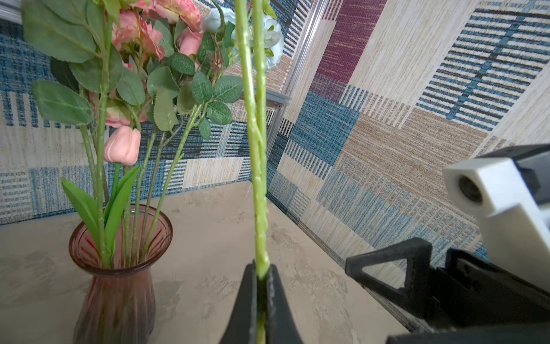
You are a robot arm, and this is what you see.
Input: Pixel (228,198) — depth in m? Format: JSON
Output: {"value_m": 0.721}
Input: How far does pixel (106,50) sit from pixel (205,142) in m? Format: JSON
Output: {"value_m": 0.488}
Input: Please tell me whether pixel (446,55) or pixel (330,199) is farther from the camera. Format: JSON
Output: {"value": "pixel (330,199)"}
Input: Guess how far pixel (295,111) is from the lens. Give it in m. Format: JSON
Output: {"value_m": 0.778}
